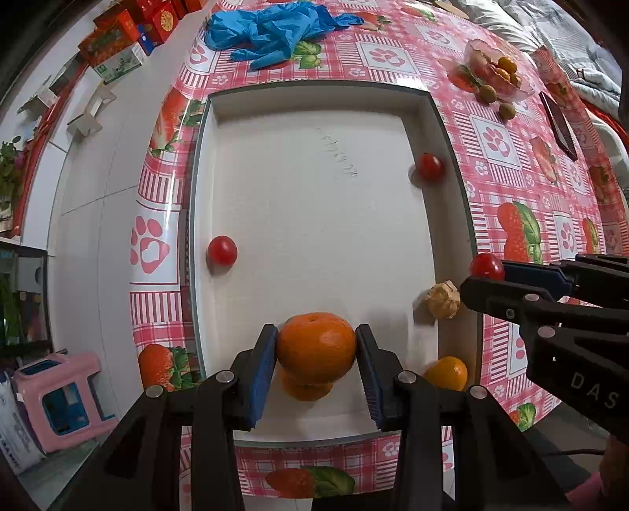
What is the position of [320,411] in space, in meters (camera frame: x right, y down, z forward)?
(0.003, 0.118, 0.177)

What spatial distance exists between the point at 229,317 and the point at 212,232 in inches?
2.77

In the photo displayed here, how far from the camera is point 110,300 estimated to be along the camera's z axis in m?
0.184

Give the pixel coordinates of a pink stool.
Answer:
(58,392)

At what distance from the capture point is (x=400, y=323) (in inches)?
7.31

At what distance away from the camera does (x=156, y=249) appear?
0.548 feet

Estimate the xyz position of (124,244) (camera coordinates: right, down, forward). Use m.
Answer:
(-0.196, -0.024, 0.190)

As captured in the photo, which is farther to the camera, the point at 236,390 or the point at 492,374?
the point at 492,374

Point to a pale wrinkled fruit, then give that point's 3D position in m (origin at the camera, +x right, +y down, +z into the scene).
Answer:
(443, 301), at (0.096, 0.025, 0.167)

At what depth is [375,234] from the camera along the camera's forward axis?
0.191m

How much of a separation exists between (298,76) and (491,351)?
358mm

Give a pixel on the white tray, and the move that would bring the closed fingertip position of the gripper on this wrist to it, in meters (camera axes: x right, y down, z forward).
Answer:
(314, 98), offset (-0.002, -0.194, 0.058)

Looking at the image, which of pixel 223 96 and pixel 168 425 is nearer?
pixel 168 425

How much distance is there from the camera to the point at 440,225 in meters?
0.195

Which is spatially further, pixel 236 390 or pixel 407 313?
pixel 407 313

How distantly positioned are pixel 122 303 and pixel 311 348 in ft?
0.691

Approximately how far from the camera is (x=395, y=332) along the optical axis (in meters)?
0.185

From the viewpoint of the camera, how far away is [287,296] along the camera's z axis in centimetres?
18.4

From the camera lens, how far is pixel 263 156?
0.631 feet

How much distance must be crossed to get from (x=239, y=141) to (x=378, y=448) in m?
0.313
